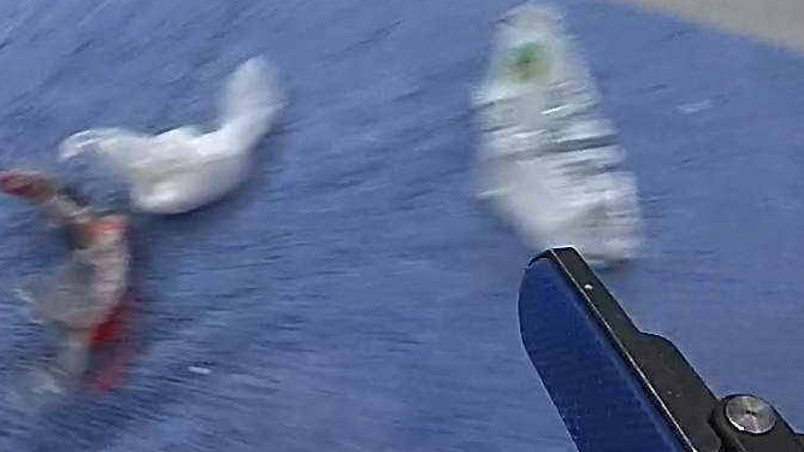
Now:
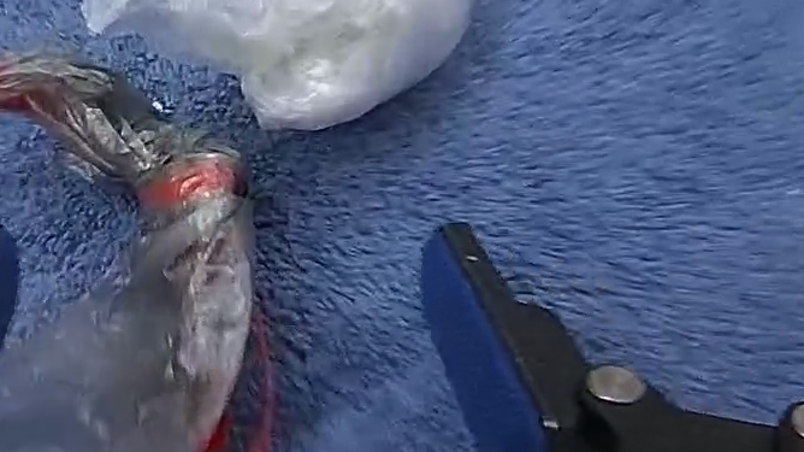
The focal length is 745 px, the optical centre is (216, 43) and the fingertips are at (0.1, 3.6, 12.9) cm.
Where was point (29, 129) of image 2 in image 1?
[25, 205]
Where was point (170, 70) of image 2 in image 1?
[99, 181]
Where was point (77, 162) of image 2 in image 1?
[50, 221]
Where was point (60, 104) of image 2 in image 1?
[43, 193]
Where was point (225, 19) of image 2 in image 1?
[125, 160]
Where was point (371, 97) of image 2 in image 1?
[188, 202]
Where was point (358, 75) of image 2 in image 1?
[184, 191]
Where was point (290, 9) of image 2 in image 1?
[154, 157]
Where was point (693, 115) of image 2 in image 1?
[367, 223]
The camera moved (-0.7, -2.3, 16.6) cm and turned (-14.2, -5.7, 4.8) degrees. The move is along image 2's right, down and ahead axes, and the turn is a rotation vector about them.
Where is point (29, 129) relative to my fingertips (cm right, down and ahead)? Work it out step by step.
In image 1: (25, 205)
Lens distortion: too large to triangulate
Depth ≈ 17.0 cm
Right of the camera = (x - centre x) · depth / focal length = (29 - 216) · 17.0 / 745 = -4.3 cm
Down from the camera = (y - centre y) · depth / focal length = (129 - 43) · 17.0 / 745 = 2.0 cm
From the fingertips = (right, down, depth) - fingertips = (-4.3, 2.0, 17.0) - (0.1, 3.6, 12.9) = (-4.4, -1.6, 4.1) cm
If I closed now, would that point be between the fingertips? no
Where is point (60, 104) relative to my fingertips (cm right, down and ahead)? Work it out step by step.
In image 1: (43, 193)
Lens distortion: small
With the camera's turn undone = (43, 193) rotated by (14.2, 5.7, -4.8) degrees = (128, 16)
Parallax in y = 16 - 104 = -88 px
Pixels from centre = 16 - 43 = -27 px
Depth = (focal length · move down - pixels from centre · move ahead) / parallax = (745 · (-2.3) - (-27) · 16.6) / (-88) = (-1713.5 - (-448.2)) / (-88) = -1265.3 / (-88) = 14.4 cm
Right of the camera = (x - centre x) · depth / focal length = (60 - 216) · 14.4 / 745 = -3.0 cm
Down from the camera = (y - centre y) · depth / focal length = (104 - 43) · 14.4 / 745 = 1.2 cm
From the fingertips = (right, down, depth) - fingertips = (-3.0, 1.2, 14.4) - (0.1, 3.6, 12.9) = (-3.1, -2.4, 1.5) cm
If I closed now, would that point be between the fingertips? no
